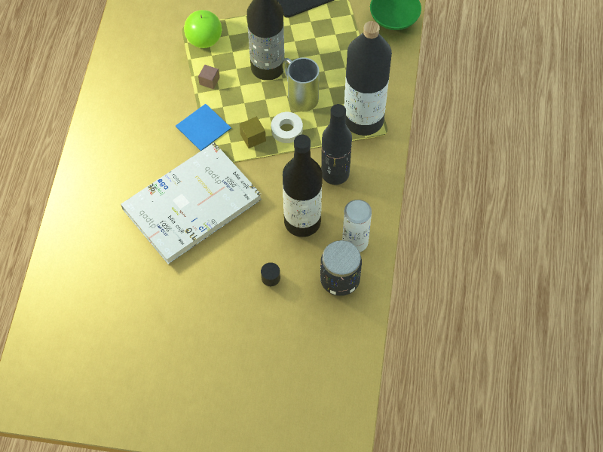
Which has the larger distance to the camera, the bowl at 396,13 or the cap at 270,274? The bowl.
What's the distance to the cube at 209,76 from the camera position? 2.34m.
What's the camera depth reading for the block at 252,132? 2.26m.
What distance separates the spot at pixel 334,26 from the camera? 2.44m.
